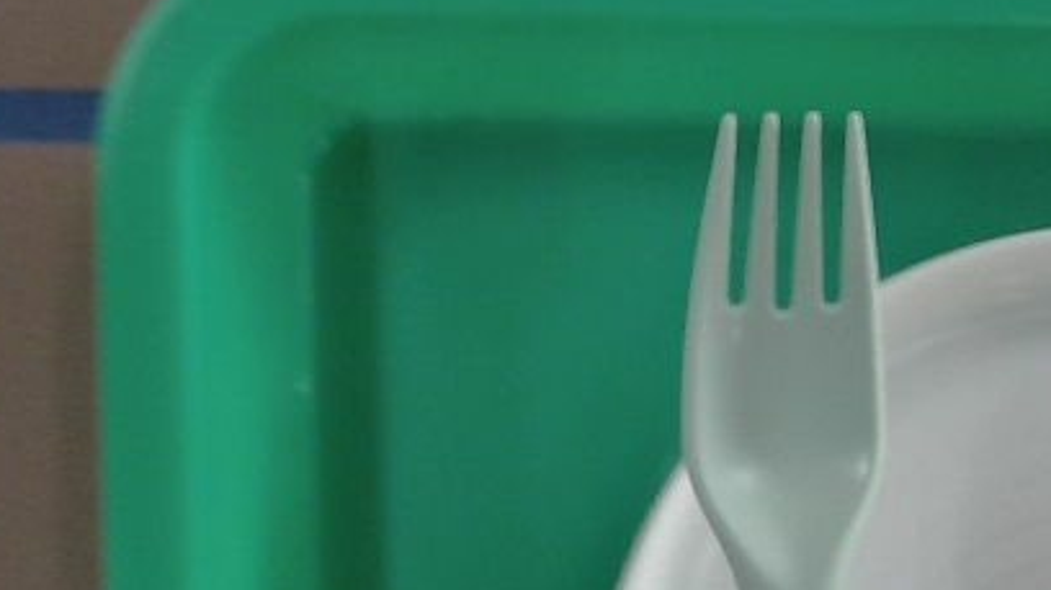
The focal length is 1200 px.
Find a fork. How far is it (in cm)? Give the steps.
Position in the image: (779, 444)
Edge pixels: (701, 510), (864, 510)
Apparent size = 864 - 701 = 163 px
Real size ≈ 2.0 cm
Depth = focal length * real size / apparent size = 1200 * 2.0 / 163 = 14.7 cm
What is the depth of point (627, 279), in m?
0.21
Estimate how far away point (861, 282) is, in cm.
16.6
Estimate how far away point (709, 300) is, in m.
0.17
